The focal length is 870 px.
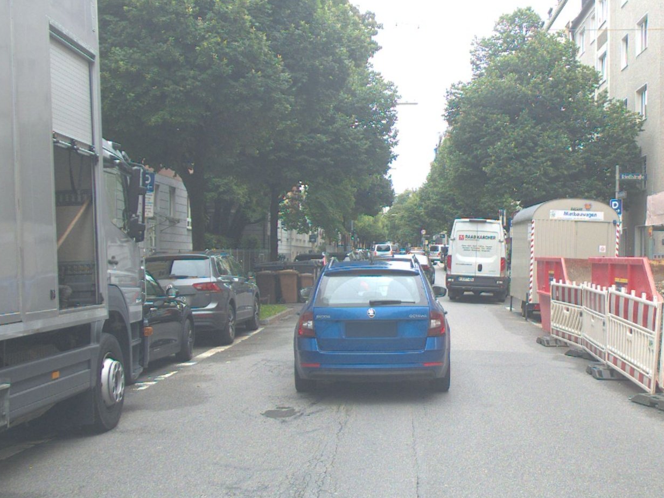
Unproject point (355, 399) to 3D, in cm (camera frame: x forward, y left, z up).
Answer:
(922, -26, -152)

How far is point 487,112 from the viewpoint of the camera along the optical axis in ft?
112

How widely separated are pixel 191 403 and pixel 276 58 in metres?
11.5

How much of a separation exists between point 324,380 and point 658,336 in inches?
143

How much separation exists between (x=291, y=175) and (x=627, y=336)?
20.6 meters

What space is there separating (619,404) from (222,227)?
1742 inches

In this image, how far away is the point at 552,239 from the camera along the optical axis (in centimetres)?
2083

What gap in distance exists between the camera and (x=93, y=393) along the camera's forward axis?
7329mm

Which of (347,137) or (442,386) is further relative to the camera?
(347,137)

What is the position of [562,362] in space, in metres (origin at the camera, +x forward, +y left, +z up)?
(12.54, -3.38, -1.58)

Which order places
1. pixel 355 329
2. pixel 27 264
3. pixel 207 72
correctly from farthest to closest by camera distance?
pixel 207 72, pixel 355 329, pixel 27 264

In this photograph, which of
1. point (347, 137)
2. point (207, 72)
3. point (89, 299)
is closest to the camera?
point (89, 299)

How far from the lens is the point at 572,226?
68.0 feet

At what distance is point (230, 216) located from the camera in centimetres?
5217

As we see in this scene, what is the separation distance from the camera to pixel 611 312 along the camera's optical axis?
11.5m

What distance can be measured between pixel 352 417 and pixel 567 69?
96.8ft

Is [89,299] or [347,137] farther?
[347,137]

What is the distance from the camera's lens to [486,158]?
33678mm

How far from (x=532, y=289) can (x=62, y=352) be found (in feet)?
51.3

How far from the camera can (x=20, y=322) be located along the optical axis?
5.68 meters

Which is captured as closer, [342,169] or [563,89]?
[342,169]

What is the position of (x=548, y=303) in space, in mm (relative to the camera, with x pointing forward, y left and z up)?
(18132, -4582, -1099)

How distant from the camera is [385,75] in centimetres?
3268
